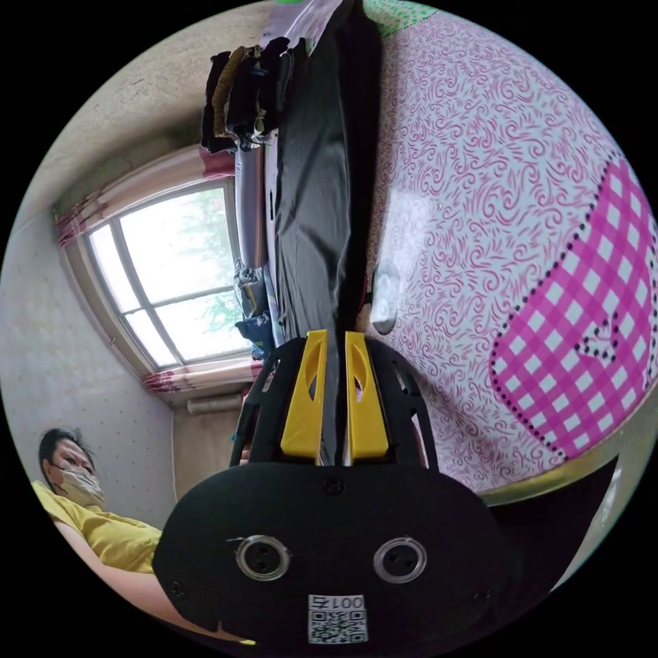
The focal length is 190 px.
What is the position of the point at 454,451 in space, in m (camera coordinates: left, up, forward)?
(-0.067, -0.064, 0.082)

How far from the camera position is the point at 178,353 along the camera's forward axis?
2.32 metres

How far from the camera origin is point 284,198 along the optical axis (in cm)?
43.5

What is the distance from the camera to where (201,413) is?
2.75 metres

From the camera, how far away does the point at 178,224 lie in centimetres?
144.6

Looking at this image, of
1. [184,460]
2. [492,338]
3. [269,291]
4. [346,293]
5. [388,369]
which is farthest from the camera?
[184,460]

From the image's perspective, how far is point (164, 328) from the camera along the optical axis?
200.3 centimetres

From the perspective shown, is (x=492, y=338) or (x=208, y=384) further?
(x=208, y=384)

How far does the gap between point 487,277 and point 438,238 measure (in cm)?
3.1

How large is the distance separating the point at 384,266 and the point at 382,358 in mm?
63

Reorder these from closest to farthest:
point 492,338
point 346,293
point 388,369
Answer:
point 492,338, point 388,369, point 346,293

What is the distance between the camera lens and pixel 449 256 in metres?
0.07

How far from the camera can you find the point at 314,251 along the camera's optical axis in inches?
9.88

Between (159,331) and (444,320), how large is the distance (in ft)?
10.03

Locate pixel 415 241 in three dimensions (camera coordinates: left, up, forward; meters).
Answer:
(-0.044, 0.050, 0.090)

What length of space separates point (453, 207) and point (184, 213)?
2407 millimetres

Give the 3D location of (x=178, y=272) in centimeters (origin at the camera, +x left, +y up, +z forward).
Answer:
(180.3, 73.6, 176.6)

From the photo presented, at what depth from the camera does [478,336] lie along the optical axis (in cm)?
6.7

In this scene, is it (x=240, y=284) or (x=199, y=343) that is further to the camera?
(x=199, y=343)

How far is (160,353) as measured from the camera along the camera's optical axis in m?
2.22

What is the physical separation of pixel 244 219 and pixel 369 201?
4.662 ft

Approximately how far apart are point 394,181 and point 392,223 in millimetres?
26
